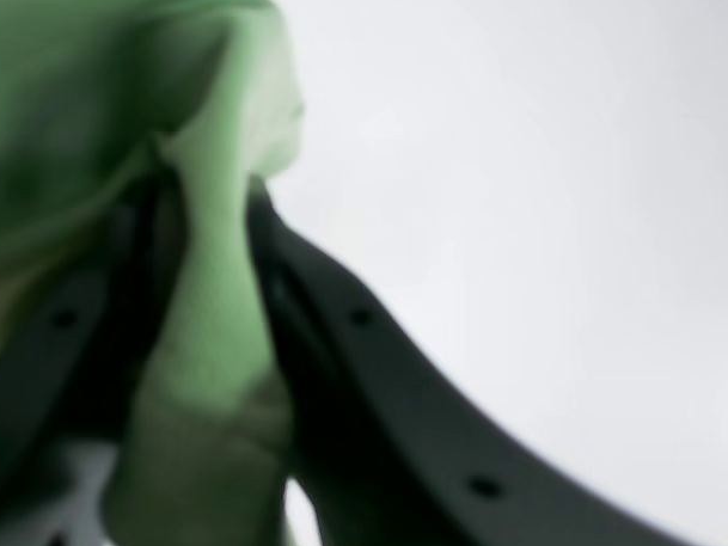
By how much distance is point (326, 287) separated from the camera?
0.09 m

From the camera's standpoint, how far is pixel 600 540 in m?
0.06

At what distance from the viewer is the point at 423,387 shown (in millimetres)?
76

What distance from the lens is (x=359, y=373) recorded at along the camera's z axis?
0.251ft

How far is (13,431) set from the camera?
60 mm

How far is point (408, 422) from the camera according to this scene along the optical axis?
0.230 ft
